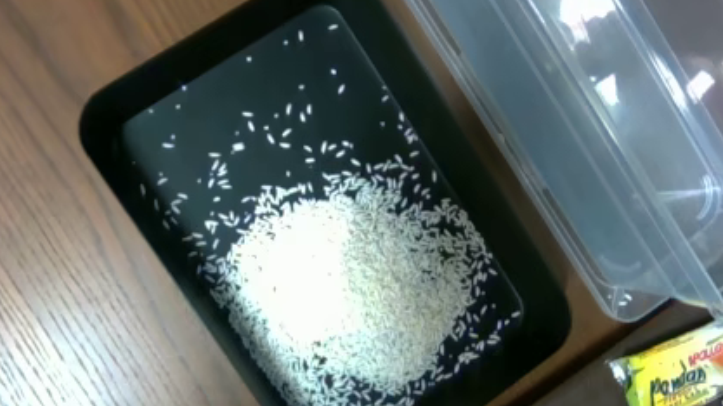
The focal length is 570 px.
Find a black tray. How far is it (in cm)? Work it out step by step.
Position in the image: (146, 110)
Edges: (200, 315), (462, 135)
Apparent size = √((462 - 200)² + (315 - 135)²) = 318 px
Actual size ≈ 19.8 cm
Distance = focal length × actual size / apparent size = 570 × 19.8 / 318 = 35.5 cm
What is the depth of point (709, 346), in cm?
37.8
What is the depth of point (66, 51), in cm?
33.2
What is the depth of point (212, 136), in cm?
34.3
